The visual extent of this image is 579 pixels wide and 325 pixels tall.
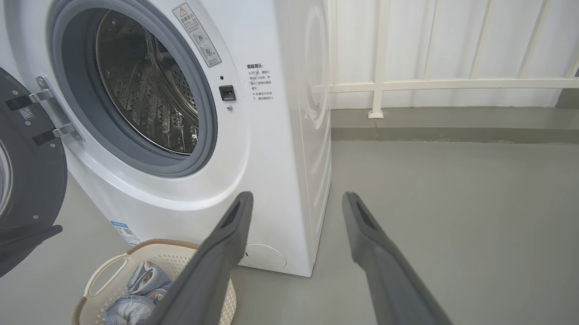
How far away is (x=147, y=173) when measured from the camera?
18.54 inches

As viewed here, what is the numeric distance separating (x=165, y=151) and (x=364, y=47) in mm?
877

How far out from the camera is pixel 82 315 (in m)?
0.40

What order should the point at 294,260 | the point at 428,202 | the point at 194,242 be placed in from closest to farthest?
the point at 294,260 < the point at 194,242 < the point at 428,202

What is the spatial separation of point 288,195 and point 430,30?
3.084 ft

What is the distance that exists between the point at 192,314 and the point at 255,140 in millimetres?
289

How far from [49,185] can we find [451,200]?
991 mm

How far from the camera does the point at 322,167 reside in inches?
22.82

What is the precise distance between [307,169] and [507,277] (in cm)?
49.4

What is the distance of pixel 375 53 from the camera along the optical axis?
3.130 ft

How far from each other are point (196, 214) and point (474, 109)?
1.23 m

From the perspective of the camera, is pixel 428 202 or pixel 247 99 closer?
pixel 247 99

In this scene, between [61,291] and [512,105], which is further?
[512,105]

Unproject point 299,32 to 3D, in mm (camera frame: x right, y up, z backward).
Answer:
(14, 183, -315)

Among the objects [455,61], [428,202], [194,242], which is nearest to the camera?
[194,242]

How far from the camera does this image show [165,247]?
1.699 ft

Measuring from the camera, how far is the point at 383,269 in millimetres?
67

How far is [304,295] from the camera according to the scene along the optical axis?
1.619 ft

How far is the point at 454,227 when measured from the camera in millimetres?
592

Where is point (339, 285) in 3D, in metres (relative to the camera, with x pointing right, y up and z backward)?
(0.110, -0.274, -0.503)

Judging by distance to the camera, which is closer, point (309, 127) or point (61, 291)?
point (309, 127)

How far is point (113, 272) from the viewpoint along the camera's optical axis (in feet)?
1.60

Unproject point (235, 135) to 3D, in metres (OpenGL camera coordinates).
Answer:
(-0.085, 0.043, -0.355)
